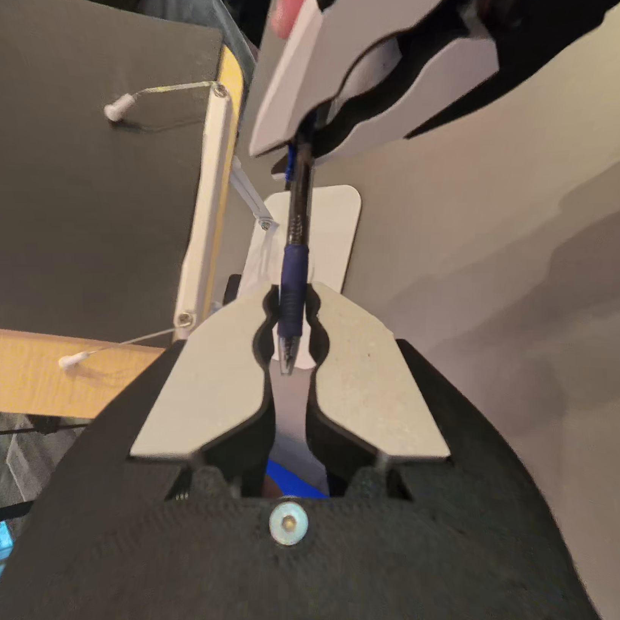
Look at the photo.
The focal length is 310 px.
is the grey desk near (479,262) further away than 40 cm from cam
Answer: no
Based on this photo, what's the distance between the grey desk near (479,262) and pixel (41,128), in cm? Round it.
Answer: 38
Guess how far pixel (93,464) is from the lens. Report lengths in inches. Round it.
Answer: 2
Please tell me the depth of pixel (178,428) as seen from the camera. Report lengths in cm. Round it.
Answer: 7
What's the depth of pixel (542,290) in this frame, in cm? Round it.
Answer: 26
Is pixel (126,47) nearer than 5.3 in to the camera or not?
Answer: no
